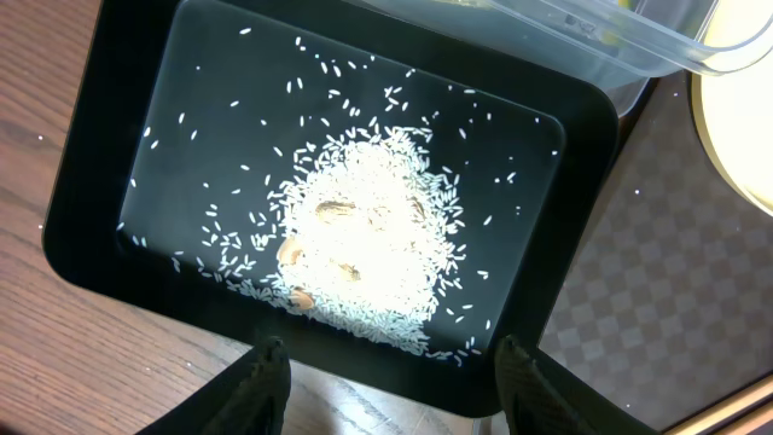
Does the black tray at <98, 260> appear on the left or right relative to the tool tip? left
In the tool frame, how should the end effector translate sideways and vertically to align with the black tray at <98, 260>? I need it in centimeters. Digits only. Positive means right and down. [-17.2, 5.1]
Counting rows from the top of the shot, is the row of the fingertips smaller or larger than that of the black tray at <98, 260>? larger
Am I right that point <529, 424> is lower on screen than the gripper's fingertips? yes
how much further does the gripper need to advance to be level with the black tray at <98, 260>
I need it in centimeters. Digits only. 12.4
